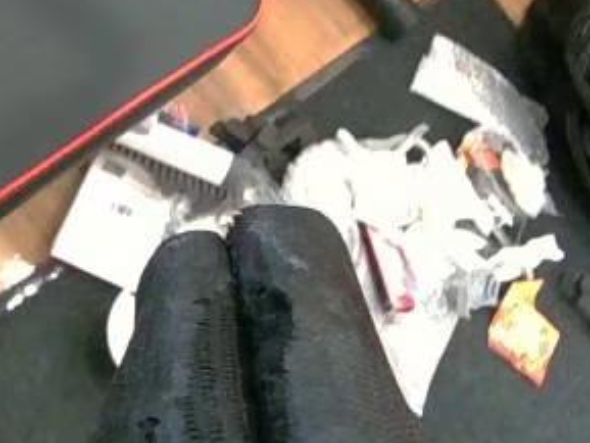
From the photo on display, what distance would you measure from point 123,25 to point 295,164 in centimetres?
51.1

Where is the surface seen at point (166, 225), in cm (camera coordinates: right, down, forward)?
(-13.0, 0.4, 84.1)

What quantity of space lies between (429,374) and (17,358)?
17.50 inches

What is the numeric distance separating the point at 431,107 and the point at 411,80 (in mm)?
43

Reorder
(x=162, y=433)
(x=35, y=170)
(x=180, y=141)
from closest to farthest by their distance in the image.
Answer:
(x=162, y=433)
(x=35, y=170)
(x=180, y=141)

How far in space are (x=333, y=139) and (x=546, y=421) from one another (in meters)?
0.399

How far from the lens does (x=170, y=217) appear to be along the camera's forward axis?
84.3cm

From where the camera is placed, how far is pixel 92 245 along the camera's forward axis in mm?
808

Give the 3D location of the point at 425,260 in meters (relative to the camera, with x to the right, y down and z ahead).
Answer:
(0.143, 0.041, 0.964)

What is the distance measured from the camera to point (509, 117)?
3.636 feet

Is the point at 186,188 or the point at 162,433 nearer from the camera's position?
the point at 162,433

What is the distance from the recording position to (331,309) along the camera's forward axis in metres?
0.081

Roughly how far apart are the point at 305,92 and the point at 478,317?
329 mm

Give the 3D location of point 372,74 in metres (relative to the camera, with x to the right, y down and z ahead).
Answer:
(0.098, -0.186, 1.057)

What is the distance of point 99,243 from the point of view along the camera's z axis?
2.658 feet

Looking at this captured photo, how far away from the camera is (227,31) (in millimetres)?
418

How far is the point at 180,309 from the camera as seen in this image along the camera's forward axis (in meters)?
0.085

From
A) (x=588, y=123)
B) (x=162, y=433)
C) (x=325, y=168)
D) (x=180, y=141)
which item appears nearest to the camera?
(x=162, y=433)

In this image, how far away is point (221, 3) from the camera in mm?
420

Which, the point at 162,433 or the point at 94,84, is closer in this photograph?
the point at 162,433

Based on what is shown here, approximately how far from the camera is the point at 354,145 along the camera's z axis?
956 mm

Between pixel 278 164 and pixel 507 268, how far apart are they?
31.5 cm
